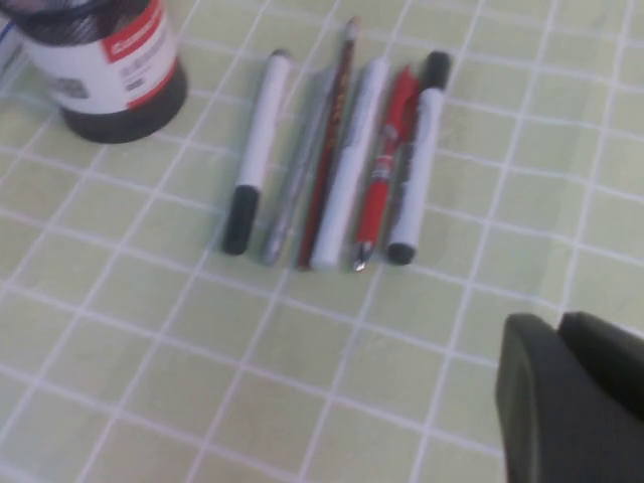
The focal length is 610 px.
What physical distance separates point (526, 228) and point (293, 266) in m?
0.132

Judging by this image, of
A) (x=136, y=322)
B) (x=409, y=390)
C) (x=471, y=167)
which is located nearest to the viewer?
(x=409, y=390)

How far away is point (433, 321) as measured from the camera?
0.317m

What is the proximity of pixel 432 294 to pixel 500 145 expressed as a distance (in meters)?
0.110

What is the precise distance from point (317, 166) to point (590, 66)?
0.188 metres

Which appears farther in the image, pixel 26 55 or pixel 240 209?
pixel 26 55

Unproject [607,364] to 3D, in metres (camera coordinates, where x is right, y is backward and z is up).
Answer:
(0.046, -0.096, -0.018)

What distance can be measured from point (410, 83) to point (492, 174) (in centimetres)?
7.9

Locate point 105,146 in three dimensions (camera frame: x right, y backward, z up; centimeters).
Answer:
(-13.4, -39.2, 6.6)

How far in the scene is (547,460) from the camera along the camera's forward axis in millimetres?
74

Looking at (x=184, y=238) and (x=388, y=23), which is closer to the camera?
(x=184, y=238)

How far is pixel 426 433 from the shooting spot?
0.945 feet

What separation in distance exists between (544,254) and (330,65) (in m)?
0.187

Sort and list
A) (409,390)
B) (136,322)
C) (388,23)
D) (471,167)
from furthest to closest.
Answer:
(388,23), (471,167), (136,322), (409,390)

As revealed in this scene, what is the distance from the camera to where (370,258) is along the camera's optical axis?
0.338 meters

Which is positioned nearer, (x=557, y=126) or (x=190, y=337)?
(x=190, y=337)

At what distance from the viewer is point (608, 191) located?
0.348 m

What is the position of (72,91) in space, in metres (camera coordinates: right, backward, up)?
(-0.140, -0.356, 0.092)

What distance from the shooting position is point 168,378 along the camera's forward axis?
311 millimetres

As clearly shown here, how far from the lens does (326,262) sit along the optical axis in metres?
0.326

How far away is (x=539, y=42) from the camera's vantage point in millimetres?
407

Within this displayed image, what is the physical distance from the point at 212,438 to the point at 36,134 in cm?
23.8

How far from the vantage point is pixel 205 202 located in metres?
0.365
